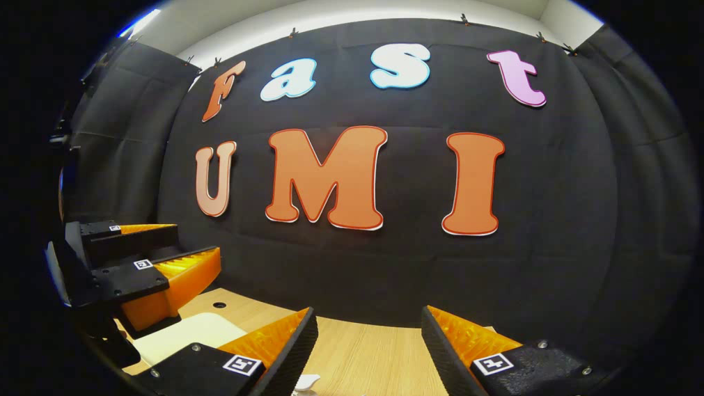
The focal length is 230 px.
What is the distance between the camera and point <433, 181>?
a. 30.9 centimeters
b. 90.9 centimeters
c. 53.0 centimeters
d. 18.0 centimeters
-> c.
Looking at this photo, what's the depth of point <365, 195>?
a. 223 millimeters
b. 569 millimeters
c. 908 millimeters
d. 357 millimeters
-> b.
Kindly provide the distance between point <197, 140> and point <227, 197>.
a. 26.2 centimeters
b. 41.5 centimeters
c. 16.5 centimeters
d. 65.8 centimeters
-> b.
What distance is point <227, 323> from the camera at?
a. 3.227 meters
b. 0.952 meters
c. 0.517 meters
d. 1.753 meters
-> c.
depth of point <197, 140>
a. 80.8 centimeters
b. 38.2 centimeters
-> a.
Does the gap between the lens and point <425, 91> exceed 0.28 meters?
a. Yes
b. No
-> a.
